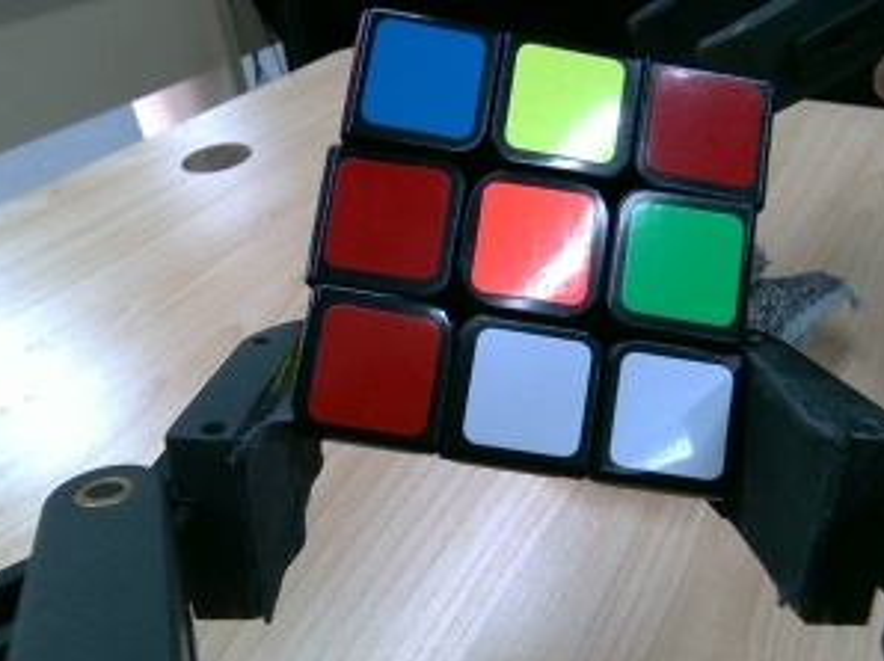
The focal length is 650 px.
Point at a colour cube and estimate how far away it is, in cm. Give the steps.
Position in the image: (541, 191)
Endpoints: (315, 220), (747, 282)
Size in pixels = √((747 − 315)² + (282 − 220)²) = 436 px
Real size ≈ 5.8 cm
Depth = focal length × real size / size in pixels = 650 × 5.8 / 436 = 8.6 cm
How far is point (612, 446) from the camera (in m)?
0.08
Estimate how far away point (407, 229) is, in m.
0.09
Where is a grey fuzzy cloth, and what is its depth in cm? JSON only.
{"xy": [793, 300], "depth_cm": 25.6}
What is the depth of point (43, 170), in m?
1.72
